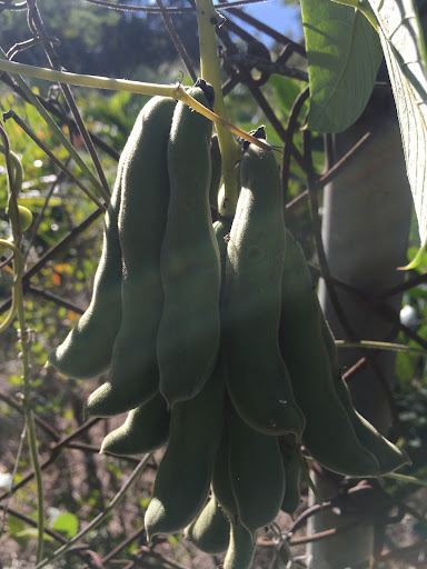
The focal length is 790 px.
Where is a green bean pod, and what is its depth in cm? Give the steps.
Pixel: (188, 260)
Endpoints: (184, 400), (195, 87)
Span in the image = sqrt((195 - 184)**2 + (400 - 87)**2) = 313 px
True span ~ 10.7 cm
Distance from the camera = focal length * true span / span in the image = 790 * 10.7 / 313 = 27.0 cm
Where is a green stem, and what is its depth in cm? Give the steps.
Pixel: (30, 427)
Endpoints: (19, 287), (41, 558)
Span in the image = sqrt((41 - 19)**2 + (558 - 287)**2) = 272 px
True span ~ 13.6 cm
Distance from the camera = focal length * true span / span in the image = 790 * 13.6 / 272 = 39.5 cm
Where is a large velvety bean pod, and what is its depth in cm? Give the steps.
Pixel: (139, 263)
Endpoints: (126, 410), (157, 97)
Span in the image = sqrt((157 - 126)**2 + (410 - 97)**2) = 315 px
True span ~ 11.2 cm
Distance from the camera = focal length * true span / span in the image = 790 * 11.2 / 315 = 28.1 cm
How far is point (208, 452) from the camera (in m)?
0.278
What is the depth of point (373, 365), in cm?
39.2
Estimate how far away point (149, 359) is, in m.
0.276
